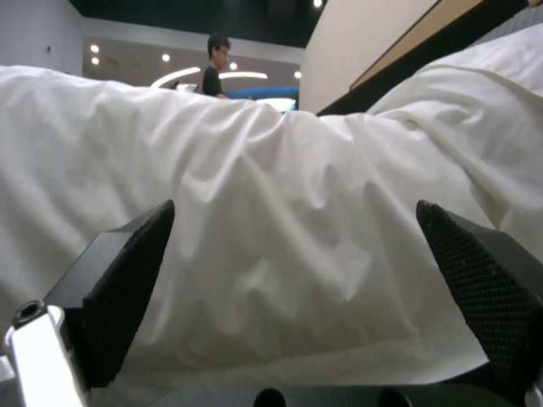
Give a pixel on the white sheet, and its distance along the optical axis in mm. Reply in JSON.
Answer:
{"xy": [271, 238], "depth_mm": 277}

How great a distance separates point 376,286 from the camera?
27.8 centimetres

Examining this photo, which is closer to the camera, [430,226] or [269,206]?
[430,226]

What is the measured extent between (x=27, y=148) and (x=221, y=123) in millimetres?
190

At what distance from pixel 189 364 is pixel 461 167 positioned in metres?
0.333

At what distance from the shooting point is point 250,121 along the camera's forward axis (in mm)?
312

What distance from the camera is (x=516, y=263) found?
79 mm

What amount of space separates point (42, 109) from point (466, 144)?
45.5 centimetres

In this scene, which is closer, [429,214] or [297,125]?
[429,214]

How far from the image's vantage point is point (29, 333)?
65mm

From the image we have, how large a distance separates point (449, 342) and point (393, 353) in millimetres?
60

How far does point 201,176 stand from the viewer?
27.9 centimetres

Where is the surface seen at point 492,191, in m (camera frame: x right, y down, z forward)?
(0.233, -0.009, 0.288)

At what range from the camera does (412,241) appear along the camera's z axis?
10.99 inches

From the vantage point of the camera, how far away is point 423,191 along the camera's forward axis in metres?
0.292

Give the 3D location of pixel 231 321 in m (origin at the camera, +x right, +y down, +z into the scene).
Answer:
(-0.041, 0.089, 0.275)

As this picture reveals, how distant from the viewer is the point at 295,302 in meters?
0.275
